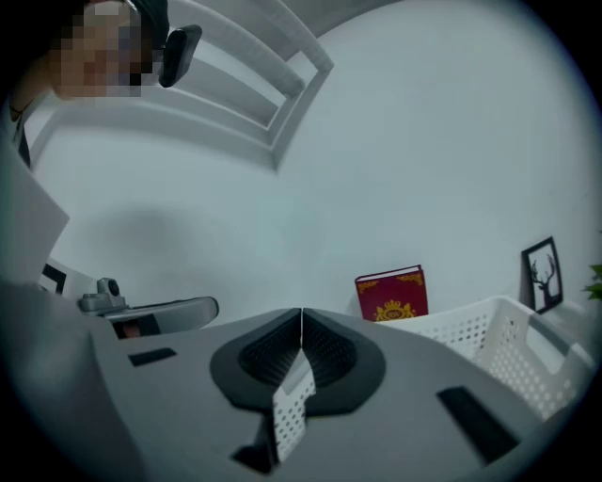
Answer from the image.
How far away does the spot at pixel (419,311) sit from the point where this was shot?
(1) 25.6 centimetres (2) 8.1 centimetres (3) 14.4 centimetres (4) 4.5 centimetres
1
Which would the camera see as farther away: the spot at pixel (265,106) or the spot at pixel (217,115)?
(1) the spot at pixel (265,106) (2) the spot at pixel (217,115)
1
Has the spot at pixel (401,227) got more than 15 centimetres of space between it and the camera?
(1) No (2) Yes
2
